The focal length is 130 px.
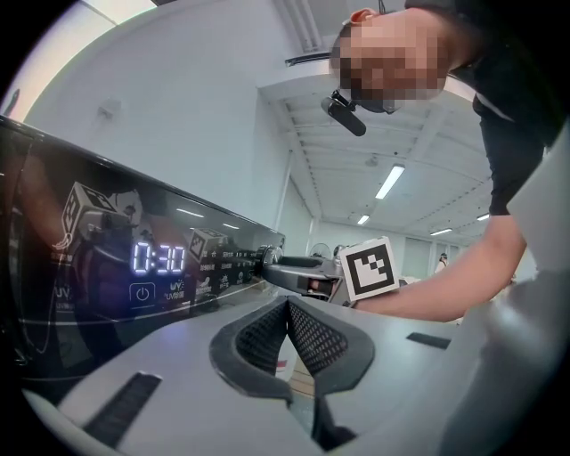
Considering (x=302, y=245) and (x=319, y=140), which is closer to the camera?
(x=319, y=140)

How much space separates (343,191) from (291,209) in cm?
163.9

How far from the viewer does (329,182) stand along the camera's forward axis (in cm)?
325.0

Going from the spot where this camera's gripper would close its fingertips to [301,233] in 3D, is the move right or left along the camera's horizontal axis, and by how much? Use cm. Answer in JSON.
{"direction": "right", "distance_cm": 55.8}

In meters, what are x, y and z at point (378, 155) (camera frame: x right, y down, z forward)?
(1.652, -1.286, 1.889)

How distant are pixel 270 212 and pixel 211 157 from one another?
1.11 metres

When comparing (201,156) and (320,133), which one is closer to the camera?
(201,156)

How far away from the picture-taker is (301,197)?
379.4 centimetres

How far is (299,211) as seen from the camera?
3842mm

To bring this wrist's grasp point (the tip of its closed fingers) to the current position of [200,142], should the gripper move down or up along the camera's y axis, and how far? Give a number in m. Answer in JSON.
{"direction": "up", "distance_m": 0.653}

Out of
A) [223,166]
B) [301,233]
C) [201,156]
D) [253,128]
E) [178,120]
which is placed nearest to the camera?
[178,120]

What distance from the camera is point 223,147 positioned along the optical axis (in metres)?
0.93

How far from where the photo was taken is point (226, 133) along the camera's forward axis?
0.92 metres

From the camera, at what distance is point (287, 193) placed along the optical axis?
280.1 cm

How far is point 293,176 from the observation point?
115.62 inches

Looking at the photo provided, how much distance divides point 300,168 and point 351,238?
4061 millimetres

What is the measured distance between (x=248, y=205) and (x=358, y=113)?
1868 millimetres

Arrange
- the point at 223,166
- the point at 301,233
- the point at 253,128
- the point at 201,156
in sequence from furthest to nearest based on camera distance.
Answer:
the point at 301,233 > the point at 253,128 > the point at 223,166 > the point at 201,156

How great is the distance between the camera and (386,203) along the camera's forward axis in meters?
3.40

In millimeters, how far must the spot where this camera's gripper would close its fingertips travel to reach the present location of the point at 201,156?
1049

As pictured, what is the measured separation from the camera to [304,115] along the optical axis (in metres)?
1.59

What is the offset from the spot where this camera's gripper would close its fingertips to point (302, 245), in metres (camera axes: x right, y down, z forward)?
(0.633, 0.532, 4.599)

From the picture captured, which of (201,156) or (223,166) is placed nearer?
(201,156)

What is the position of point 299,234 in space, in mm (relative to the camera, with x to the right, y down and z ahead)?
(486, 183, 4208)

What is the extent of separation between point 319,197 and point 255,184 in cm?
324.1

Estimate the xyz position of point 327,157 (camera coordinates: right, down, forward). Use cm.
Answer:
(84.0, -140.4, 237.6)

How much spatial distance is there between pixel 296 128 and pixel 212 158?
64.41 inches
